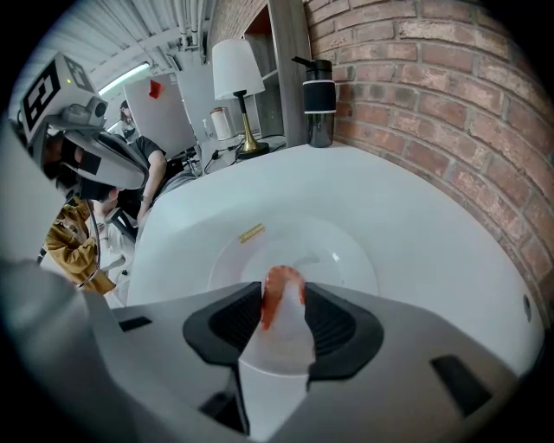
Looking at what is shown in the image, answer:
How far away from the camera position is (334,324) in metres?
0.063

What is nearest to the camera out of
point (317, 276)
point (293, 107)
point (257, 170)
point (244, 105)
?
point (317, 276)

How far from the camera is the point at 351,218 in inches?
6.30

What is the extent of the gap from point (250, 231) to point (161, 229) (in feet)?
0.608

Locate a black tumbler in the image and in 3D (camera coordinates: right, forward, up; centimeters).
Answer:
(318, 99), at (9.8, 26.1, 31.1)

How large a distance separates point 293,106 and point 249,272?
50.3 centimetres

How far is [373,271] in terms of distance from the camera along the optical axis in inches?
4.02

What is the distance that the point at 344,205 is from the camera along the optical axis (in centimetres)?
17.8

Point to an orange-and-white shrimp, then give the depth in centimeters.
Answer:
(280,289), 11.3 centimeters

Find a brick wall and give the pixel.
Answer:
(416,95)

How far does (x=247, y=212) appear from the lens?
0.190 metres

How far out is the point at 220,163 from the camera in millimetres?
427

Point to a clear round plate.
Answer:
(347,252)

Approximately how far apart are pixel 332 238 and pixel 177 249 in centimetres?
20.4

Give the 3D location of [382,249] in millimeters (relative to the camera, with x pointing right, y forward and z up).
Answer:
(113, 124, -33)

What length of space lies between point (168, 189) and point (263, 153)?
2.031 feet

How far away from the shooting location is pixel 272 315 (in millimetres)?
103

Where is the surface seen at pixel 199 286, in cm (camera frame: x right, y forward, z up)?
(-8.6, 11.8, -7.1)

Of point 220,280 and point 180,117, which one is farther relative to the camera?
point 180,117

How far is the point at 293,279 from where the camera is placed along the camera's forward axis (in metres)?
0.121

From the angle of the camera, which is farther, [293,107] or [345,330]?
[293,107]
